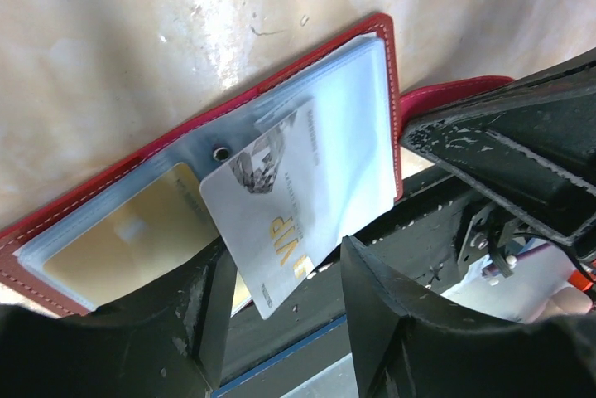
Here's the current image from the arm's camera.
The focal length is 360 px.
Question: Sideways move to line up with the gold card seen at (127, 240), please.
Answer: Just about 5.8 centimeters to the left.

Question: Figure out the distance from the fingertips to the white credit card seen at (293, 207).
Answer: The gap is 1.7 centimeters.

